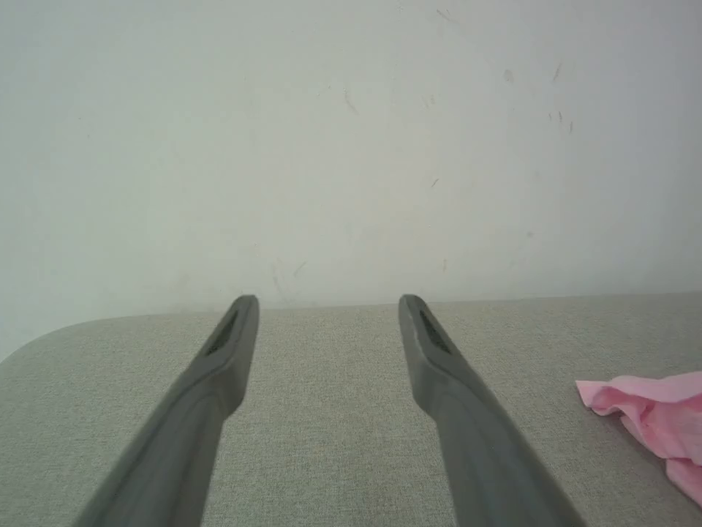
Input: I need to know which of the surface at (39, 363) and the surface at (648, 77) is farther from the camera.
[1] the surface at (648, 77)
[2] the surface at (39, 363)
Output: 1
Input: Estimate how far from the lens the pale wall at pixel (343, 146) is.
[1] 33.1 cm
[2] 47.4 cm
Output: 2
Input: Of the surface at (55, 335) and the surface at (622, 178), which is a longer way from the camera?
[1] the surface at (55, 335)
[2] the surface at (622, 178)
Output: 2
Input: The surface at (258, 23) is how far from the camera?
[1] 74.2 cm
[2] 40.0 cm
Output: 2
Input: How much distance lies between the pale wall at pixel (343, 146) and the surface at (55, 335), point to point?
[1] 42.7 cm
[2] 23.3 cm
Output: 1
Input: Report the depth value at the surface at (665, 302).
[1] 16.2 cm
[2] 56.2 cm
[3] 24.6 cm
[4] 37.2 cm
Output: 4
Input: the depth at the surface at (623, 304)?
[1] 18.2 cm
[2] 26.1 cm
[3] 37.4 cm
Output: 3
